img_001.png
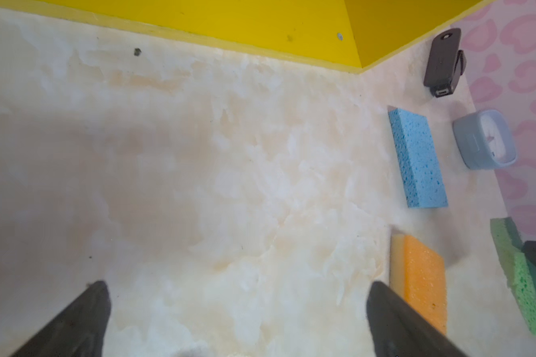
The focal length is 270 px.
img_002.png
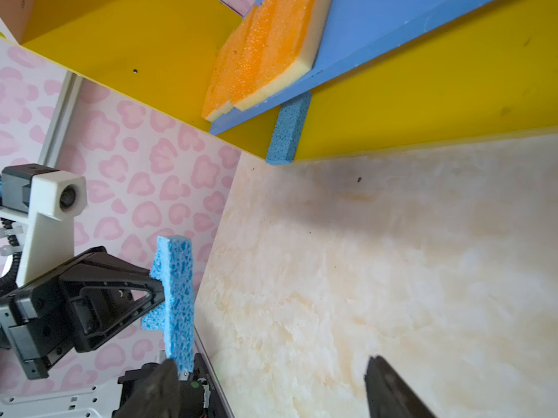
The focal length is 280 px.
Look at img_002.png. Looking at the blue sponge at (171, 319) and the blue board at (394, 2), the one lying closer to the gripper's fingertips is the blue sponge.
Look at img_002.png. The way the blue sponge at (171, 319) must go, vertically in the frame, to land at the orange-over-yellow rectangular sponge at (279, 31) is up.
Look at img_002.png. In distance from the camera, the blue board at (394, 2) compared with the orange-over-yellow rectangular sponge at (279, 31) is closer.
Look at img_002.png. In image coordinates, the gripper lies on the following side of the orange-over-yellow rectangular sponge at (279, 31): left.
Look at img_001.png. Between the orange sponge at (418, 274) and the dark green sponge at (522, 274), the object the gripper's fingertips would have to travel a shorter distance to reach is the orange sponge.
